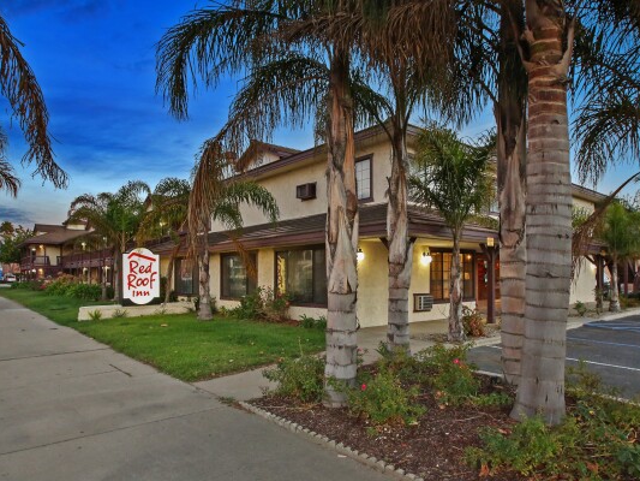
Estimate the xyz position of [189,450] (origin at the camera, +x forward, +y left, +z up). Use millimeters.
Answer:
(4575, 1271, -2033)

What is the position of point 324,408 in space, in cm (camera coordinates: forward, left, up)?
(555, -5, -195)

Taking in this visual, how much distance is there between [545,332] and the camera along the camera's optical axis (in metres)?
4.15

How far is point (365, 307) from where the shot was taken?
13.6m

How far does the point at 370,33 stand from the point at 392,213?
3.32m

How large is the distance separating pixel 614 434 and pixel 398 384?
2254 millimetres

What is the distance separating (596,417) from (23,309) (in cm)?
2374

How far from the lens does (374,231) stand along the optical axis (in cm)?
1140

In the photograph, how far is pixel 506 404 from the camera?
497 cm

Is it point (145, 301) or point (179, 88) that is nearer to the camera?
point (179, 88)

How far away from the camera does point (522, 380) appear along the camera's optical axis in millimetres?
4374

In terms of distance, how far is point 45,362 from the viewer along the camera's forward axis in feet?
29.6

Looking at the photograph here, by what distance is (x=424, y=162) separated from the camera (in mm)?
10508

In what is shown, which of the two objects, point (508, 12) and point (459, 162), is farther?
point (459, 162)

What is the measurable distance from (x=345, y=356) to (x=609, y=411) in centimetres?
264

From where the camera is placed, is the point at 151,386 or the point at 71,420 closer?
the point at 71,420

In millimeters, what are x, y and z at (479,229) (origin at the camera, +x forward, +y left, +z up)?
(13486, -4472, 322)

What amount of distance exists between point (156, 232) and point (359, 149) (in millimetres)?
8100

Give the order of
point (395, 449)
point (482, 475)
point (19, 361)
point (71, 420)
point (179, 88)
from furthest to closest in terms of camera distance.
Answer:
point (19, 361)
point (179, 88)
point (71, 420)
point (395, 449)
point (482, 475)

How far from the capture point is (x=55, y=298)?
27303mm

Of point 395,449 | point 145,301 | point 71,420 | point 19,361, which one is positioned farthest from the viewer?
point 145,301

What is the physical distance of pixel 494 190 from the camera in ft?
36.8

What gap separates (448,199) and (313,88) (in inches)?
186
